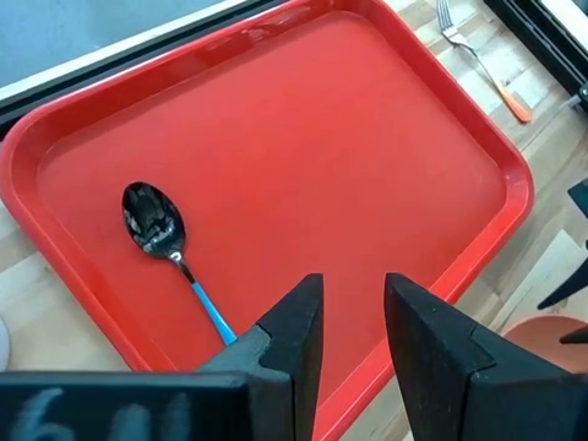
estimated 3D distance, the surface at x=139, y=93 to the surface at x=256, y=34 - 5.6 in
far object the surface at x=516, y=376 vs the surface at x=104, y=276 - the surface at x=104, y=276
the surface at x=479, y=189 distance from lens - 17.7 in
